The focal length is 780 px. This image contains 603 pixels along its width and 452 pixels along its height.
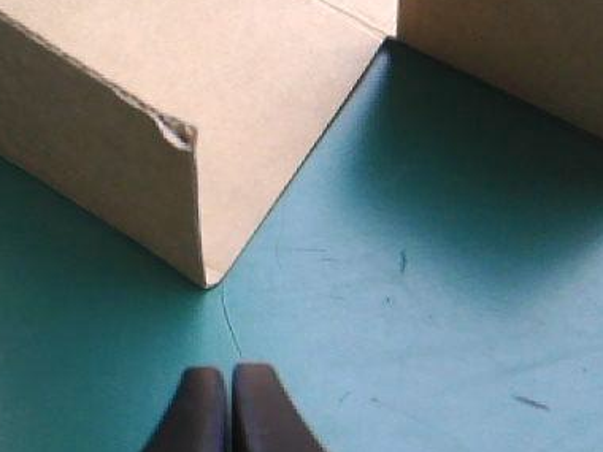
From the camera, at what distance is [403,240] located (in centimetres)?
23.8

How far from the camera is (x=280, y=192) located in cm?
24.0

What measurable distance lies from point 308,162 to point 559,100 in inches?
3.03

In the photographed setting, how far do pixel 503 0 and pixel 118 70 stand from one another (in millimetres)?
118

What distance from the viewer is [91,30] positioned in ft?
0.83

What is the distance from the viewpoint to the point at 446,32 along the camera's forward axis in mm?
241

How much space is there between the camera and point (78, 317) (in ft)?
0.72

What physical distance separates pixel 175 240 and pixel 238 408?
0.335 feet

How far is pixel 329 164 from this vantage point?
0.24 metres

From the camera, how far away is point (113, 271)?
8.89 inches

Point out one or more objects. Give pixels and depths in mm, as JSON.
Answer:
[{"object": "raised wall", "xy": [38, 116], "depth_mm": 174}]

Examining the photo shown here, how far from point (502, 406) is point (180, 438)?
0.15m

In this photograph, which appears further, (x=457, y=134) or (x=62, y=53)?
(x=457, y=134)

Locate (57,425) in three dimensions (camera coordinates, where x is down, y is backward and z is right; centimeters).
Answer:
(5.5, -20.9, -6.6)

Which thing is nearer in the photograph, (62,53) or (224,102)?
(62,53)

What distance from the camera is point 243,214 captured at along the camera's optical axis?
23.6 centimetres

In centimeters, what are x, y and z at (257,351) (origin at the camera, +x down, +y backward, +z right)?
(3.6, -22.2, -1.2)

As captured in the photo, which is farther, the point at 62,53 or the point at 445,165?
the point at 445,165
